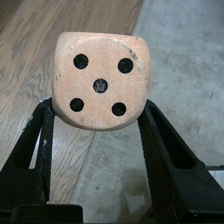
Question: Which is at less depth: the spot at <172, 36> or the spot at <107, 144>?
[a] the spot at <107, 144>
[b] the spot at <172, 36>
Answer: a

Question: Quick one: the spot at <206, 60> nearer the lens than the spot at <61, 183>?
[a] No
[b] Yes
Answer: a

Question: Find the distance between the spot at <165, 89> and the camera.
[a] 21 centimetres
[b] 39 centimetres
[c] 138 centimetres
[d] 74 centimetres
Answer: d

